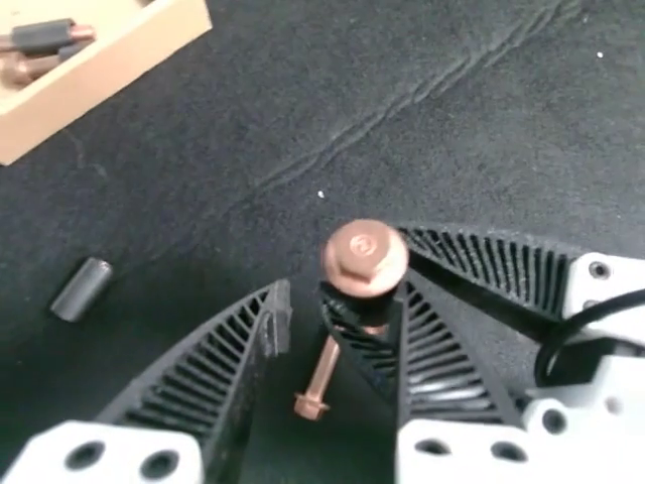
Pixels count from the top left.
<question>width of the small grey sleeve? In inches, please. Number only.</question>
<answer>0.7</answer>
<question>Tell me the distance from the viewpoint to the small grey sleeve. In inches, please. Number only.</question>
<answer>10.0</answer>
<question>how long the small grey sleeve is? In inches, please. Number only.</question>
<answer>1.6</answer>
